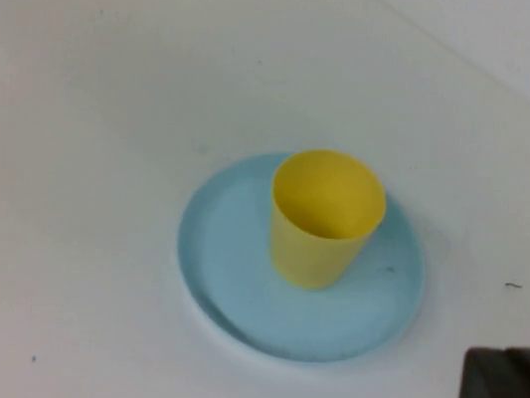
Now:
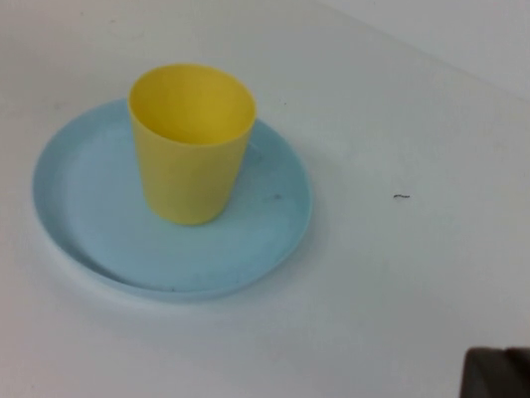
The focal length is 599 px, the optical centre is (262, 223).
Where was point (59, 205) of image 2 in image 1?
[197, 256]
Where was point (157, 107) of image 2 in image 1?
[295, 188]
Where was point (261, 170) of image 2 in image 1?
[378, 240]
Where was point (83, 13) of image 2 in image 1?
[233, 58]
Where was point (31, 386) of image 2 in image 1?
out of view
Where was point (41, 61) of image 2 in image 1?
[193, 107]
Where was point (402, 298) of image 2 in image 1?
hidden
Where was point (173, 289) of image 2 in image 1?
[286, 350]
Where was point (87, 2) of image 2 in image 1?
[238, 46]
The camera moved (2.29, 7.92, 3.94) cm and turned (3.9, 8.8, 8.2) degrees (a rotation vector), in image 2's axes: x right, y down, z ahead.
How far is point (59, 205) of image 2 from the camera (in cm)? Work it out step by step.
Match in image 1: (197, 256)
Lens distortion: small
Corrected for the turn = (197, 256) rotated by (-3.9, -8.8, -8.2) degrees = (110, 315)
Shift in y = 315 - 205 = 110 px
Pixels from centre = 315 - 223 = 92 px
Depth = (focal length * move down - pixels from centre * move ahead) / shift = (599 * 7.92 - 92 * 3.94) / 110 = (4744.08 - 362.48) / 110 = 4381.6 / 110 = 39.8 cm
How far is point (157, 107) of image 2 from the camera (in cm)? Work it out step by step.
Match in image 1: (295, 188)
Lens distortion: small
Corrected for the turn = (295, 188) rotated by (-3.9, -8.8, -8.2) degrees = (201, 231)
Shift in y = 231 - 107 = 124 px
Pixels from centre = 231 - 223 = 8 px
Depth = (focal length * move down - pixels from centre * move ahead) / shift = (599 * 7.92 - 8 * 3.94) / 124 = (4744.08 - 31.52) / 124 = 4712.56 / 124 = 38.0 cm
